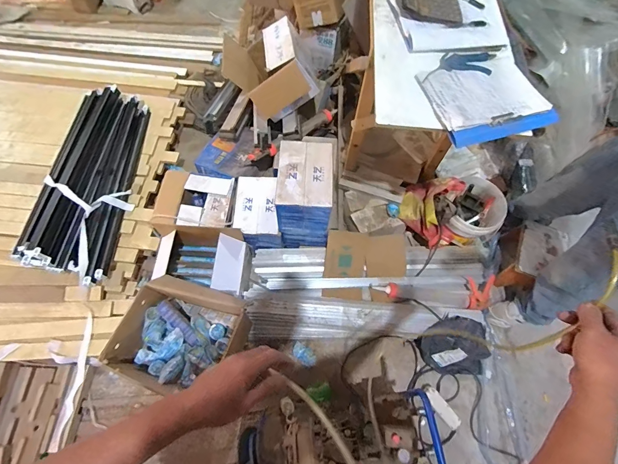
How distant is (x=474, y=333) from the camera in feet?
4.45

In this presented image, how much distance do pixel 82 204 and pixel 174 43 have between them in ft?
5.10

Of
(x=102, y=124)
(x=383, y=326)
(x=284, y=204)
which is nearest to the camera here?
(x=284, y=204)

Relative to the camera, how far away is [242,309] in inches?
41.63

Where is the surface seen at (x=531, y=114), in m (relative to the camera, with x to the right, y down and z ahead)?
(0.580, -0.305, 0.832)

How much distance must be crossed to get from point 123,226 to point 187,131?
800mm

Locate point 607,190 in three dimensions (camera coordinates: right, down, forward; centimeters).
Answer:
(93.9, -13.1, 100.6)

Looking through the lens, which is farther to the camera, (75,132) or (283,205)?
(75,132)

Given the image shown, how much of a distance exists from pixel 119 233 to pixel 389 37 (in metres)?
1.37

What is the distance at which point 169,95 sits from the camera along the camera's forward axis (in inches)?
74.45

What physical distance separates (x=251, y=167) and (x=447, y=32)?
3.473ft

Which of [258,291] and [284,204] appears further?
[258,291]

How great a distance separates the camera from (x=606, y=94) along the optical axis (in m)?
2.02

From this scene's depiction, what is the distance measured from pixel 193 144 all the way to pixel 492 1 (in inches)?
64.89

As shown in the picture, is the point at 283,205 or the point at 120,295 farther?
the point at 120,295

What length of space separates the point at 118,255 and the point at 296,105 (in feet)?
3.51

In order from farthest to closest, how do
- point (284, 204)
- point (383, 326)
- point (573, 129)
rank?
point (573, 129)
point (383, 326)
point (284, 204)

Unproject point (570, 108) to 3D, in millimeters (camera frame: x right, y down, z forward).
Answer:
(1660, -781, 2029)

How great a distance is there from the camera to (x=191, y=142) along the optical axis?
201.0 cm

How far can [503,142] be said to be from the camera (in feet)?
6.11

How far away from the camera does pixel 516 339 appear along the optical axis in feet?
4.81

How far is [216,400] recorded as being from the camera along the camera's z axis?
1.329ft

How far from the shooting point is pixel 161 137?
173.9cm
